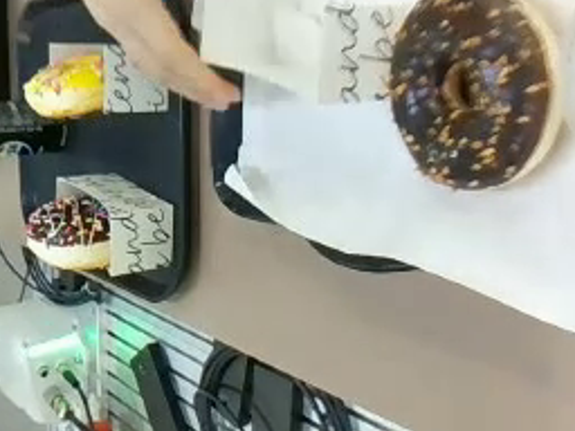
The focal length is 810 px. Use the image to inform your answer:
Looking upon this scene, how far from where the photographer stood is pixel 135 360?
99.1cm

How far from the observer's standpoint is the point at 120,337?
3.410 feet

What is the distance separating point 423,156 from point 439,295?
0.309 ft

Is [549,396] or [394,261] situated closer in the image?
[549,396]

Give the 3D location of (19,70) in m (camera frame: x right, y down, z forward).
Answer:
(-0.289, -0.161, 0.845)

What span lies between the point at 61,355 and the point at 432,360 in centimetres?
79.2

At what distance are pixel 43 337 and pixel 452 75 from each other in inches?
35.69

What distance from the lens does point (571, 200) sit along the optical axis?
324 mm

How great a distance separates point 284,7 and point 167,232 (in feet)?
0.750

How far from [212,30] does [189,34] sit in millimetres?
93

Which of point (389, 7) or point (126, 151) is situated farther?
point (126, 151)

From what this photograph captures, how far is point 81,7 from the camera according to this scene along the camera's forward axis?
715 millimetres

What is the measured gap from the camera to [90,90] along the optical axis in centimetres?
59.4

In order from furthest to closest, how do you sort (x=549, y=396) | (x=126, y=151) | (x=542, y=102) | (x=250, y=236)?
(x=126, y=151) > (x=250, y=236) > (x=549, y=396) > (x=542, y=102)

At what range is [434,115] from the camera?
360 millimetres

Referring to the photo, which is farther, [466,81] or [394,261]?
[394,261]

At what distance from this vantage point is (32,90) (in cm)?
62.3

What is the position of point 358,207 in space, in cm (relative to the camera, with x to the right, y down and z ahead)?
(3.9, -0.4, 44.0)

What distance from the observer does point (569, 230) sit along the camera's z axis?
1.075 feet

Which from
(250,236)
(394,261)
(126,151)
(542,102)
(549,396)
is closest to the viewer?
(542,102)

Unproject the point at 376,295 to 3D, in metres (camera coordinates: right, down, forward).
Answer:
(0.052, 0.045, 0.466)

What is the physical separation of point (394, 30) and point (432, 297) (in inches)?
5.59

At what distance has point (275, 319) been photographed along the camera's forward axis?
1.781 ft
